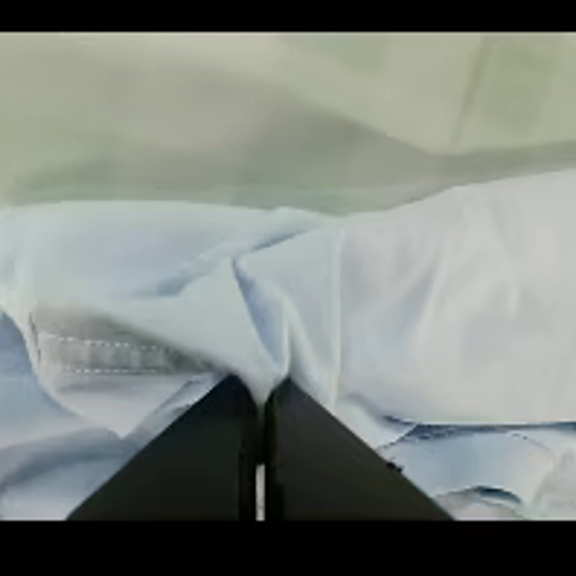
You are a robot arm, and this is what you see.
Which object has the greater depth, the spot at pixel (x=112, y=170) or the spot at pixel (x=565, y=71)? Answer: spot at pixel (x=565, y=71)
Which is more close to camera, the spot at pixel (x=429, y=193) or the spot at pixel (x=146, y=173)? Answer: spot at pixel (x=146, y=173)
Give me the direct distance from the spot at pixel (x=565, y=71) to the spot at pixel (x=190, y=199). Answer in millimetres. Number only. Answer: 159
